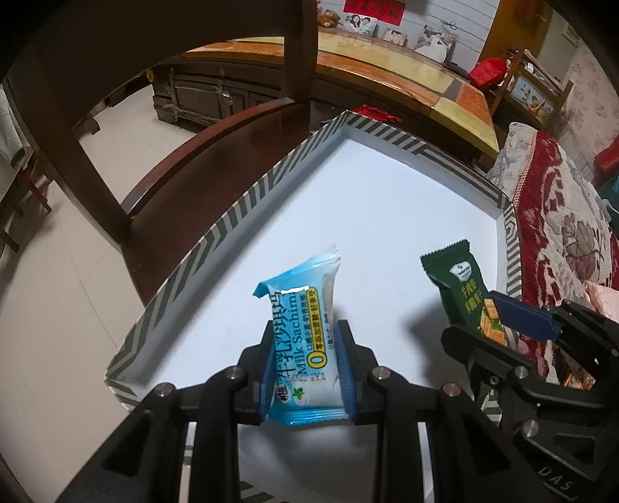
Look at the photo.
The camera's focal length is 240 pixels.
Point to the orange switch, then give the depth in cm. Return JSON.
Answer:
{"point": null, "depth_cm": null}
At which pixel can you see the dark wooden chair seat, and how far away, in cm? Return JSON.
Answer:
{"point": [201, 163], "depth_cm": 23}
